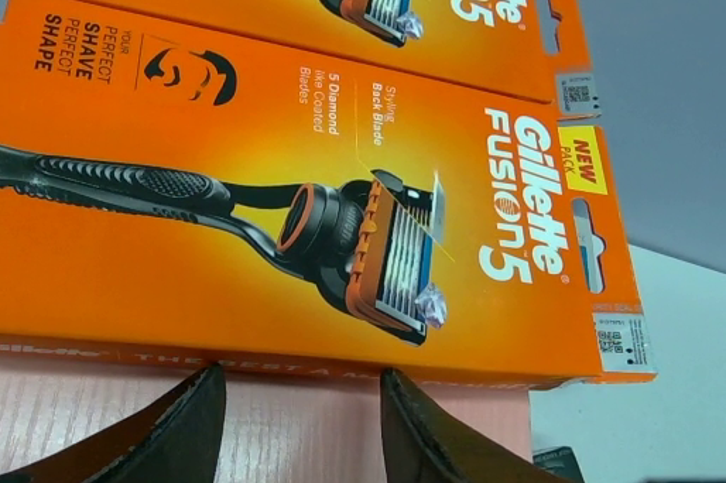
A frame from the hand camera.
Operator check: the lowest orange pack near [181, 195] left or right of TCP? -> Should be left.
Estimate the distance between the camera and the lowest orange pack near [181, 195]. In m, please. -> Approximately 0.143 m.
